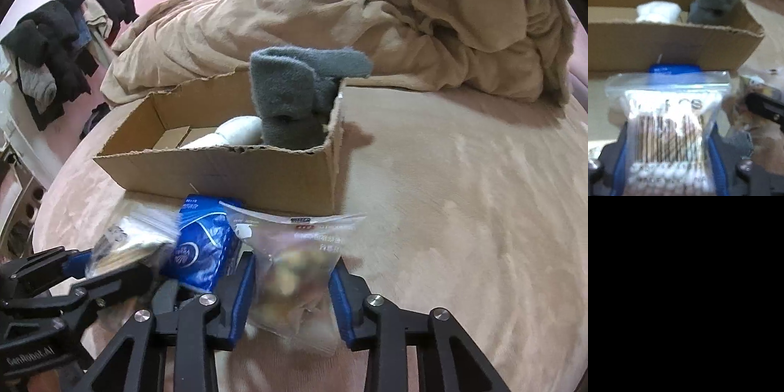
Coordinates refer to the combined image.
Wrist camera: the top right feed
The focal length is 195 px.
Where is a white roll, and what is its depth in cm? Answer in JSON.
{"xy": [657, 12], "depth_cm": 20.7}
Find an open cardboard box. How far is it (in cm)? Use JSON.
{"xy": [632, 47], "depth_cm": 16.2}
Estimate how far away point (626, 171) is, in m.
0.090
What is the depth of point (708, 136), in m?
0.103
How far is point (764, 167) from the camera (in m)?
0.175
